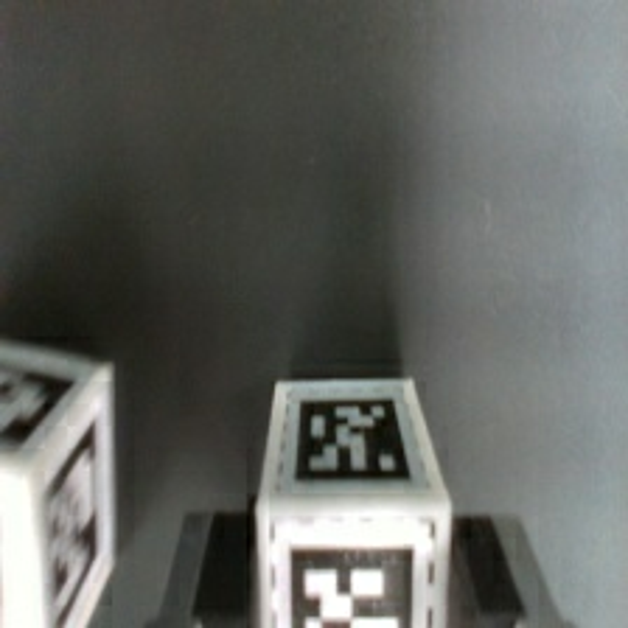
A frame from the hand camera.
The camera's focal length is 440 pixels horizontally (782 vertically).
Q1. Could you check if pixel column 172, row 503 is closer to the camera than 20 cm?
A) Yes B) No
A1. A

Q2. Can you estimate how far pixel column 172, row 503 is from pixel column 116, row 236?
A) 4 cm B) 2 cm C) 1 cm
A2. A

Q3. Give me the range from the camera to pixel column 172, row 413.
A) 20 cm B) 41 cm C) 10 cm
A3. C

Q4. Compute the depth of pixel column 116, row 236 in camera coordinates.
A) 19 cm B) 10 cm C) 38 cm
A4. B

